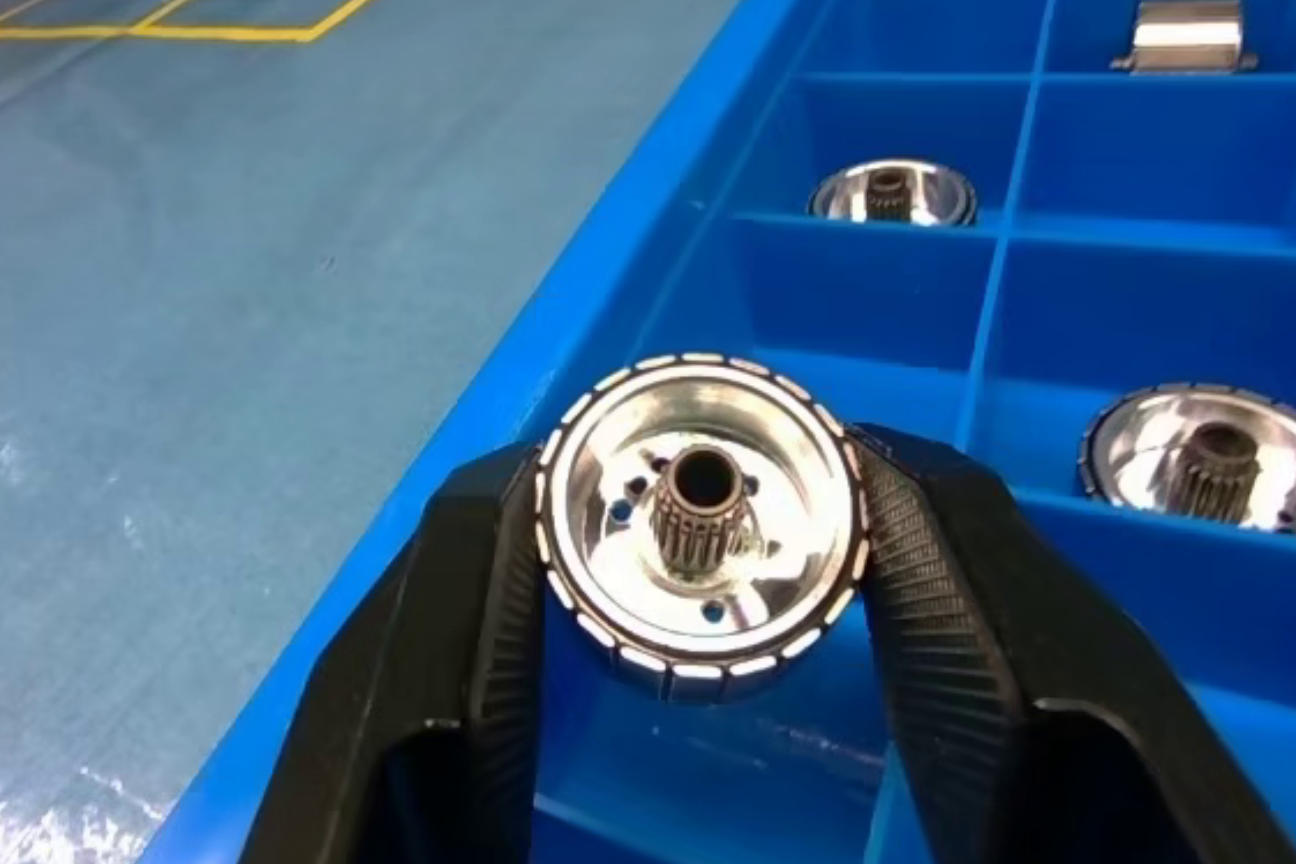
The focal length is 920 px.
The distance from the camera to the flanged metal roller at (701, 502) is 9.5 cm.
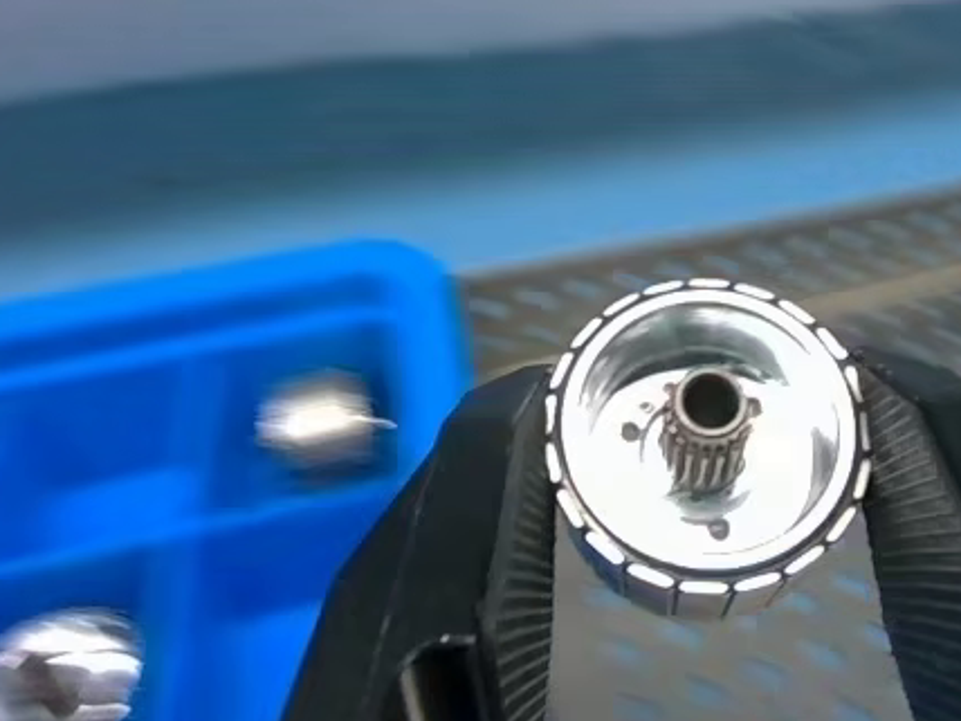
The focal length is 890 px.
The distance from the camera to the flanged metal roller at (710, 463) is 9.3 cm.
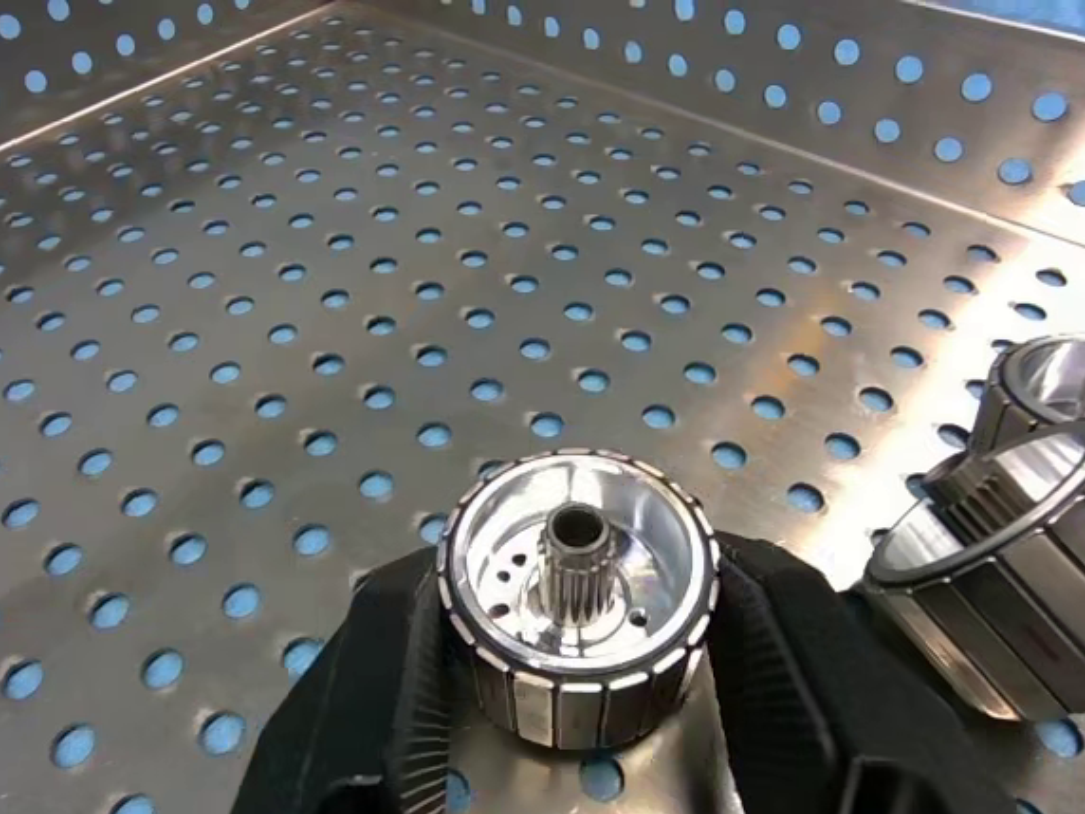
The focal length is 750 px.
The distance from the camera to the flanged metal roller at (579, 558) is 9.5 cm.
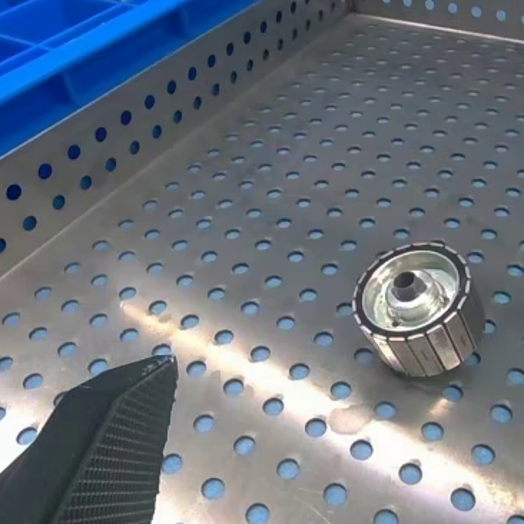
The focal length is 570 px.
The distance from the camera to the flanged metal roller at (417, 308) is 18.0 cm.
